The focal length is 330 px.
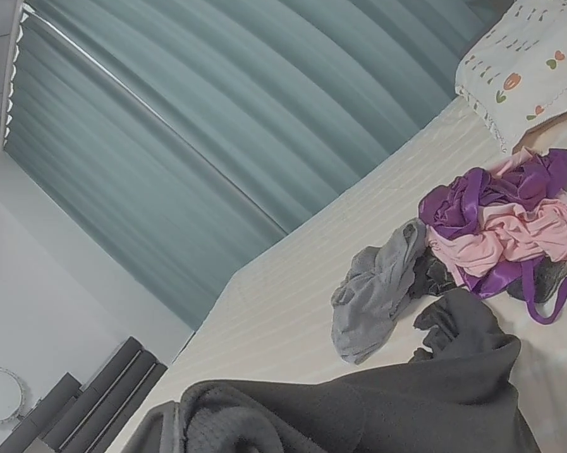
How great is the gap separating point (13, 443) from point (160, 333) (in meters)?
1.62

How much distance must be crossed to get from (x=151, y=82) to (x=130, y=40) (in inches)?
11.57

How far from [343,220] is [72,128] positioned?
2196mm

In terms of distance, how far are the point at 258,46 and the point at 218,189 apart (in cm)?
92.4

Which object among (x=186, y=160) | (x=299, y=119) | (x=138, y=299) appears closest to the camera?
(x=299, y=119)

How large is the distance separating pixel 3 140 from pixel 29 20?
145.7 centimetres

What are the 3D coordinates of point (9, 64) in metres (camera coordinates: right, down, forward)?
(-2.182, -1.438, 1.926)

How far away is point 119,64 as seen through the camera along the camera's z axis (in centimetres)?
177.9

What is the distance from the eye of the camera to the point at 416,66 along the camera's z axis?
1.45 m

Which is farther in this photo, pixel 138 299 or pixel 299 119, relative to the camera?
pixel 138 299

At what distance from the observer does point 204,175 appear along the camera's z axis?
208.1cm

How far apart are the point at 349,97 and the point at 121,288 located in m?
2.53

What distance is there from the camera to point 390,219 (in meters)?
0.96

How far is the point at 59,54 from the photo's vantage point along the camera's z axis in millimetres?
1818

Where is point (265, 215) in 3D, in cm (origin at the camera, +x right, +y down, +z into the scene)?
(-11.3, -7.1, 210.6)

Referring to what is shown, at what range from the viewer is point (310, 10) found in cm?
142.0

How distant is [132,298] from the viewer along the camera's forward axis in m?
2.83

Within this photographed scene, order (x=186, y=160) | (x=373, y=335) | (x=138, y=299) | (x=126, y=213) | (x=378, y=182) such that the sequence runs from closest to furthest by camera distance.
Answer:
(x=373, y=335), (x=378, y=182), (x=186, y=160), (x=126, y=213), (x=138, y=299)

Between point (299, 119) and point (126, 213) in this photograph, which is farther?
point (126, 213)

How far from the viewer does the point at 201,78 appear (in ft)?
5.66

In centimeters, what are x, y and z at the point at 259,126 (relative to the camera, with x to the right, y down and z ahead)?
(-11.7, -55.7, 180.5)

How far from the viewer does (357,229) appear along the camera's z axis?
1105 millimetres

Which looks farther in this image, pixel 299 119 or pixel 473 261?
pixel 299 119
